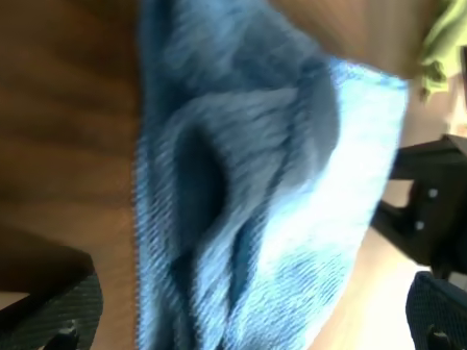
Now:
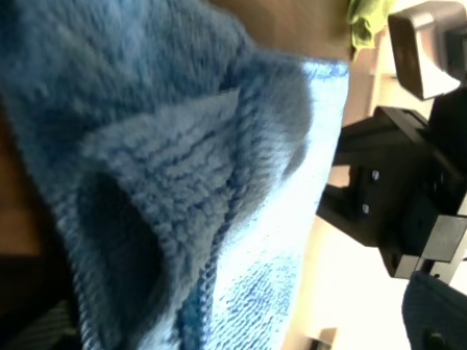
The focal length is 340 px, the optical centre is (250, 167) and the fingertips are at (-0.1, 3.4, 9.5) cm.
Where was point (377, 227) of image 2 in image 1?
[431, 245]
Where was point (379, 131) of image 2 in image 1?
[441, 152]
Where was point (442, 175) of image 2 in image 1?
out of view
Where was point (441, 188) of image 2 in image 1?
out of view
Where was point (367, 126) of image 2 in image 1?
[429, 147]
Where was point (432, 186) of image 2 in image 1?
out of view
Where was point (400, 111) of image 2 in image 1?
out of view
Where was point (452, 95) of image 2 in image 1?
out of view
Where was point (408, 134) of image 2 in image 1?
out of view
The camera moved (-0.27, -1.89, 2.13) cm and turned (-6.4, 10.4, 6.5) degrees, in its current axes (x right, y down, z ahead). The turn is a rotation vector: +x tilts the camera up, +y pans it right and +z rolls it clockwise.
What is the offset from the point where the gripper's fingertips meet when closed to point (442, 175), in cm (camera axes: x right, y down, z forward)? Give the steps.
Match in image 1: out of view, so can't triangulate
Depth ≈ 15.9 cm
Right of the camera = (x − centre x) × depth / focal length = (442 − 250) × 15.9 / 340 = 9.0 cm
Down from the camera = (y − centre y) × depth / focal length = (175 − 167) × 15.9 / 340 = 0.4 cm
From the fingertips = (right, down, depth) − fingertips = (9.0, 0.4, 15.9) − (-0.1, 3.4, 9.5) = (9.1, -3.0, 6.4) cm
Between the fingers? no
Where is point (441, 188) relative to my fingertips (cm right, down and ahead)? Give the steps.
Match in image 1: out of view, so can't triangulate
Depth ≈ 16.0 cm
Right of the camera = (x − centre x) × depth / focal length = (441 − 250) × 16.0 / 340 = 9.0 cm
Down from the camera = (y − centre y) × depth / focal length = (188 − 167) × 16.0 / 340 = 1.0 cm
From the fingertips = (right, down, depth) − fingertips = (9.0, 1.0, 16.0) − (-0.1, 3.4, 9.5) = (9.1, -2.4, 6.5) cm
Between the fingers? no
